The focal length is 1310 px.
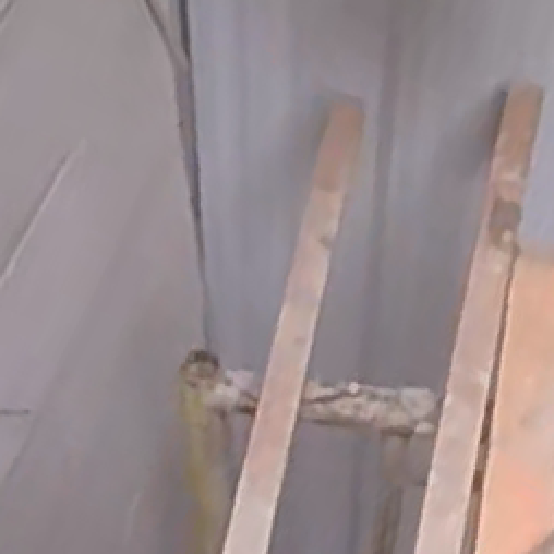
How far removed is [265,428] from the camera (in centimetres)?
114.3

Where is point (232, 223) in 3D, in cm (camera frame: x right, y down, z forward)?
(-5.7, -6.9, 173.2)

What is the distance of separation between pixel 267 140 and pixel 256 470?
0.63 metres

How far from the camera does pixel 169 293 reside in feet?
5.67

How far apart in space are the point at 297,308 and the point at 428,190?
0.41 meters

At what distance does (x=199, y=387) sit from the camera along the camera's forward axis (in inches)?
49.19

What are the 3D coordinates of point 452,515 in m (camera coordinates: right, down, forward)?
(0.147, 0.200, 1.082)

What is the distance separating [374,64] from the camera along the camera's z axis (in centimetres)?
152.4

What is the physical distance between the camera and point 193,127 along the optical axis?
5.433 feet

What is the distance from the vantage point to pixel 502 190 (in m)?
1.32

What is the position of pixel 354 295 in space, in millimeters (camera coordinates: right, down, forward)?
(102, 25, 1729)

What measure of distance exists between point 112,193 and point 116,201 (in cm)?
2.1

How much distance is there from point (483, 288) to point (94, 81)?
17.40 inches

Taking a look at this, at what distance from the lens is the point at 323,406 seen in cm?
123.2

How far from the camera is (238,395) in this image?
1261 millimetres

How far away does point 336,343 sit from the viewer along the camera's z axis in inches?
69.13
